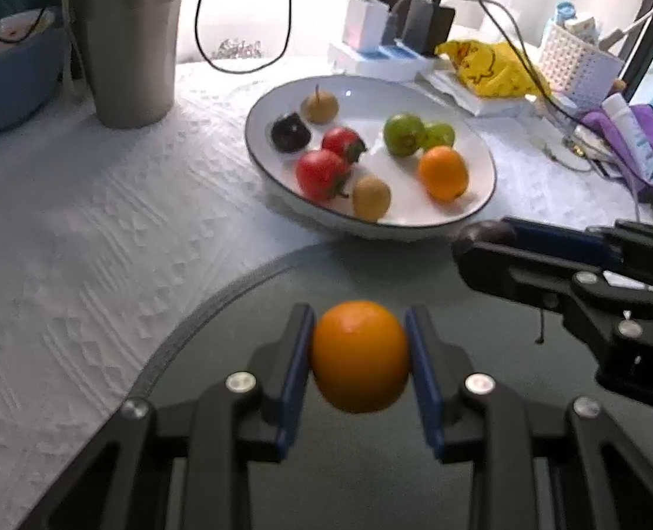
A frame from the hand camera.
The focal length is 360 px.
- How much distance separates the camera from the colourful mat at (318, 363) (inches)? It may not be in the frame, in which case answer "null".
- null
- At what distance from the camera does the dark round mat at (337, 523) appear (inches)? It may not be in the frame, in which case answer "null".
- 5 in from the camera.
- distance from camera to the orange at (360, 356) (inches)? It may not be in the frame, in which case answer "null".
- 4 in, roughly.
